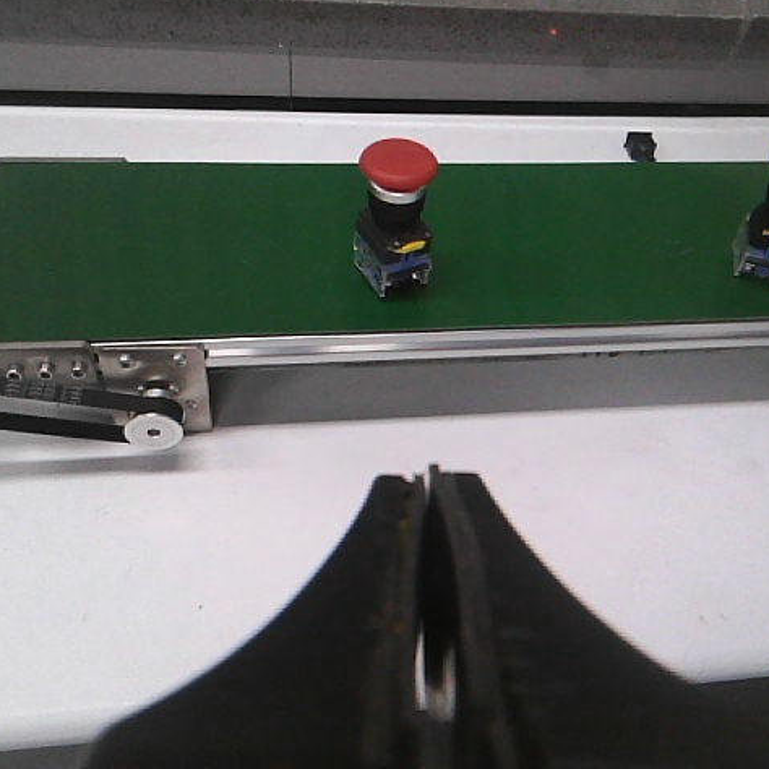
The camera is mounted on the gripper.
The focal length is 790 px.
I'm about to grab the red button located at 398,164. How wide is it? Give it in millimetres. ~37 millimetres
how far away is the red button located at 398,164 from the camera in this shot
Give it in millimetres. ~385 millimetres
